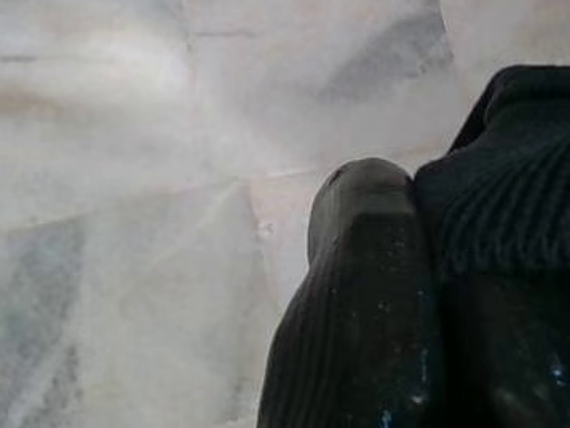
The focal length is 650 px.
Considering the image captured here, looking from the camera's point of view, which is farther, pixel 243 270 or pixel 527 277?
pixel 243 270

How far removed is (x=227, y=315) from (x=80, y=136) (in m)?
0.24

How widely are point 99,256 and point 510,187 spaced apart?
0.66 m

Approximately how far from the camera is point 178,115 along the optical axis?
715 millimetres

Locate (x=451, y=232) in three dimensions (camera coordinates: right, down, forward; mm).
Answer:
(17, 2, 65)

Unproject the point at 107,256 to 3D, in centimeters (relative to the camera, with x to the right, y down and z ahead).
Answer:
(-17.7, 4.1, 68.4)

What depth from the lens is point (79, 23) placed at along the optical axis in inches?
28.84

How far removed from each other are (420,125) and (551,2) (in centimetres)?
24.8

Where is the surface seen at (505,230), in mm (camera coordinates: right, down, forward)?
(21, 2, 61)

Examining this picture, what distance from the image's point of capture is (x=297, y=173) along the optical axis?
2.320ft

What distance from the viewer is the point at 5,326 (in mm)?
669

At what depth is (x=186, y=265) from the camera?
685 mm

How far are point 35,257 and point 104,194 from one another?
8.9 cm

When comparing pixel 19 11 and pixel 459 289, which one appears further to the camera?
pixel 19 11

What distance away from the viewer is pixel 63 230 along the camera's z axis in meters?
0.69

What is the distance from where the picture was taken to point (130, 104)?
71.6cm

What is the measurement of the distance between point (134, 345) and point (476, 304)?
2.105 feet

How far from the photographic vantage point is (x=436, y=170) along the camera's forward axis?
3.22 inches

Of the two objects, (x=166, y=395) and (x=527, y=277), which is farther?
(x=166, y=395)

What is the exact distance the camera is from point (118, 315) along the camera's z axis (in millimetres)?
674

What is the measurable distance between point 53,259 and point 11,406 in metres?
0.14
